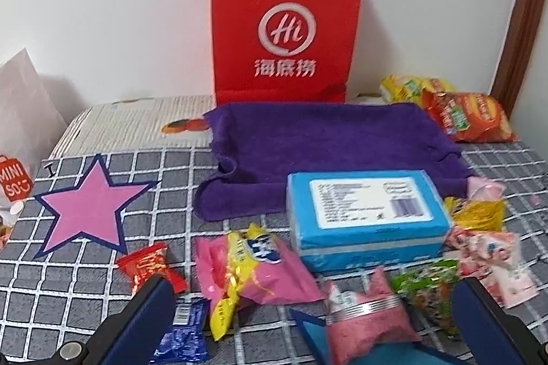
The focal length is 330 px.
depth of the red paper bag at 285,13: 44.0 cm
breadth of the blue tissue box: 10.0 cm
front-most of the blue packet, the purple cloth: the blue packet
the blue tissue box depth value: 30.1 cm
